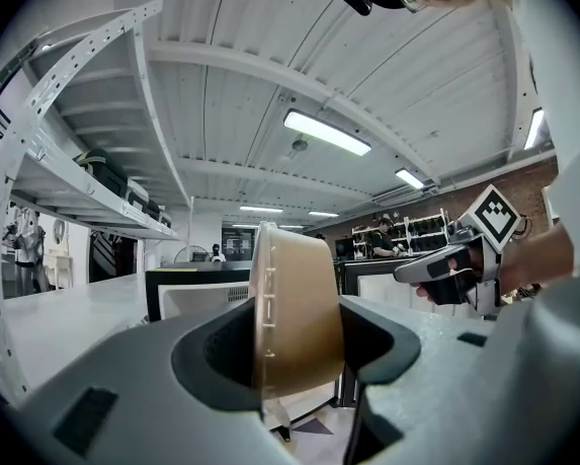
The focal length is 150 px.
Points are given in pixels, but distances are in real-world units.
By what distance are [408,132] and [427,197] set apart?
2.591m

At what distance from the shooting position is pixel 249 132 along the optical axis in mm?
1852

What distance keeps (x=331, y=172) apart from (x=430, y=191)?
2781 millimetres

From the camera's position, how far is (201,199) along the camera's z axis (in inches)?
159.66

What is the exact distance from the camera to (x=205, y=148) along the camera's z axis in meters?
2.088

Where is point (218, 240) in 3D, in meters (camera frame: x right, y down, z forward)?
(-2.363, 0.280, 4.771)

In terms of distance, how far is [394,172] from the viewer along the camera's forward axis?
289.4cm

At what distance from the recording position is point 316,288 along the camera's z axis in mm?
100

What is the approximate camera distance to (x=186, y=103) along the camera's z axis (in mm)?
1216

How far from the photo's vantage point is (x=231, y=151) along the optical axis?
224.8 centimetres

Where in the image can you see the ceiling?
(271, 58)

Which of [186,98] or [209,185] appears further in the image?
[209,185]

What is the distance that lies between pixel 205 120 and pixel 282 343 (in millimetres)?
2340

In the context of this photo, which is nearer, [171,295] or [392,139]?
[171,295]

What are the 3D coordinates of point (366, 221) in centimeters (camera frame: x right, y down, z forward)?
(242.3, -33.7, 448.4)

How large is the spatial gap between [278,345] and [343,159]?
9.900 ft

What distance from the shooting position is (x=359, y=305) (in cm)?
9.2

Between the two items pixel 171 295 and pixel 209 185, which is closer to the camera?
pixel 171 295
